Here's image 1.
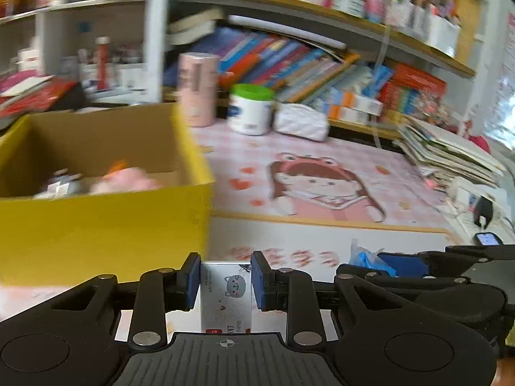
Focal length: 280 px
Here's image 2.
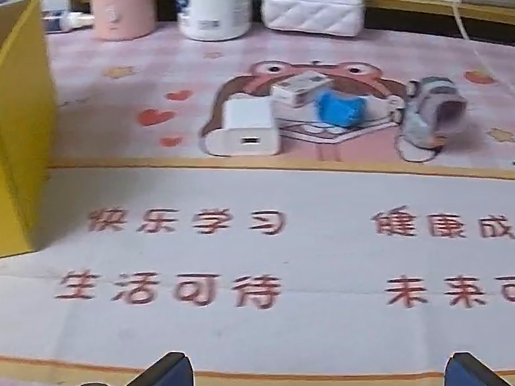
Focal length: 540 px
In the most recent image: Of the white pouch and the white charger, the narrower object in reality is the white charger.
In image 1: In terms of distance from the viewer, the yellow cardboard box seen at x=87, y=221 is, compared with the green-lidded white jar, closer.
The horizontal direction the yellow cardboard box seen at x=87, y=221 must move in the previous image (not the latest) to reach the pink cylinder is right.
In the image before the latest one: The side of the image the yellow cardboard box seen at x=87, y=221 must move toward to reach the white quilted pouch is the right.
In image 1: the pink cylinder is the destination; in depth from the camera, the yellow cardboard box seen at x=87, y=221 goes farther
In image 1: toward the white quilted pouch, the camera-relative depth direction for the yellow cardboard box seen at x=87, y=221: farther
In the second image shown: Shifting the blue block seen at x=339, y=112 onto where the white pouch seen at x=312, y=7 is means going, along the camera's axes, 26 mm left, 175 mm up and 161 mm forward.
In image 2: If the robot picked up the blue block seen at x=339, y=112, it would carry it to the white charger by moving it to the left in the frame.
